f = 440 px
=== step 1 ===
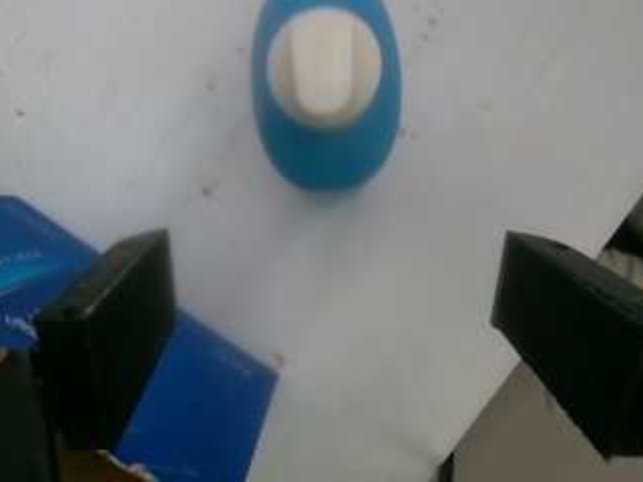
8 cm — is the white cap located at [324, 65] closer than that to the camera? no
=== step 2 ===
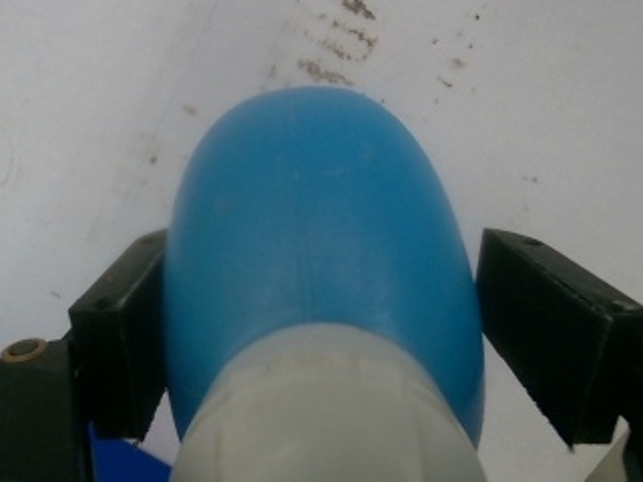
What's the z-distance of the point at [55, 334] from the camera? 23.1 cm
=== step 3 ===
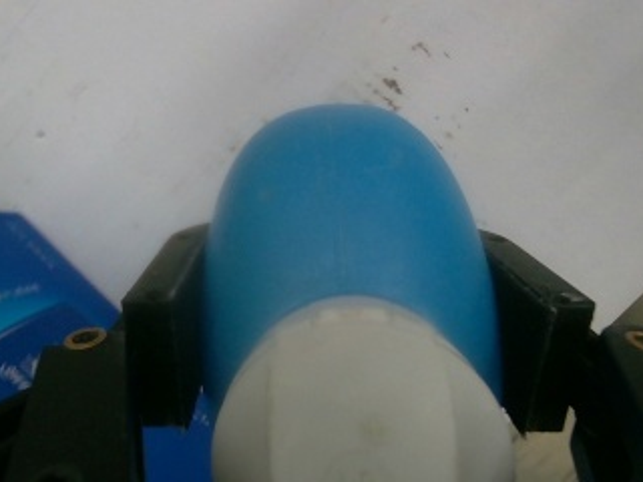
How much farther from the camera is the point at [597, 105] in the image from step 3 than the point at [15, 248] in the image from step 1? 7.5 cm
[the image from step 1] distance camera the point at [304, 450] 33.0 cm
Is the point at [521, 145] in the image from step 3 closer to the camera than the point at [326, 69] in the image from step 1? no
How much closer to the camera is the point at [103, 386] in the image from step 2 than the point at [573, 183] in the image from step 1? 23.6 cm
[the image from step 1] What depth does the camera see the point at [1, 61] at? 30.5 cm
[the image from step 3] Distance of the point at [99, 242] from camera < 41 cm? yes
